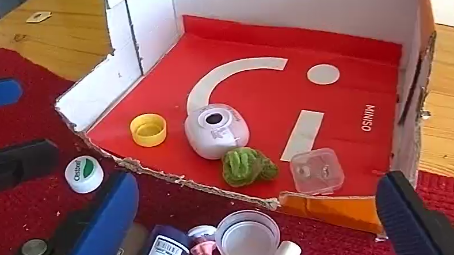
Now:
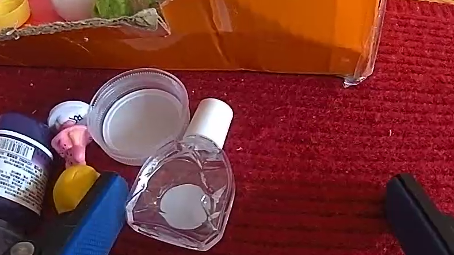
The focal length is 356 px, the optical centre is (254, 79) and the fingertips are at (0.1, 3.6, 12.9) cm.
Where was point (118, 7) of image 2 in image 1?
[244, 169]
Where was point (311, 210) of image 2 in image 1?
out of view
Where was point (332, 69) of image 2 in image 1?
[370, 229]
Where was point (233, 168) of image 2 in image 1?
out of view
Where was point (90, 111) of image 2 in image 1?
[215, 231]
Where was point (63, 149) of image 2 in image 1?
[197, 254]
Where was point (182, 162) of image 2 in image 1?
out of view
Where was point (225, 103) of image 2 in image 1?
[298, 244]
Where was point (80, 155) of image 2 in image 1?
out of view
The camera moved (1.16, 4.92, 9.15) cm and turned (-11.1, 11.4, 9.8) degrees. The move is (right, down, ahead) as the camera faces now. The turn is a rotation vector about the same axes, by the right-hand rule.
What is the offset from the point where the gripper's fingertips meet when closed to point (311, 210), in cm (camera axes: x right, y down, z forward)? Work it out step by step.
In image 1: out of view, so can't triangulate
Depth ≈ 11.2 cm
Right of the camera ≈ 1.9 cm
Down from the camera ≈ 4.4 cm
From the fingertips = (right, down, depth) − fingertips = (1.9, 4.4, 11.2) − (0.1, 3.6, 12.9) = (1.8, 0.8, -1.7) cm
Between the fingers? yes
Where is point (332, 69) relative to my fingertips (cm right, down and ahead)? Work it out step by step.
In image 1: (370, 229)
Lens distortion: too large to triangulate
Depth ≈ 14.5 cm
Right of the camera = (x − centre x) × depth ÷ focal length = (332 − 254) × 14.5 ÷ 356 = 3.2 cm
Down from the camera = (y − centre y) × depth ÷ focal length = (69 − 79) × 14.5 ÷ 356 = -0.4 cm
From the fingertips = (right, down, depth) − fingertips = (3.2, -0.4, 14.5) − (0.1, 3.6, 12.9) = (3.1, -4.0, 1.6) cm
Between the fingers? no
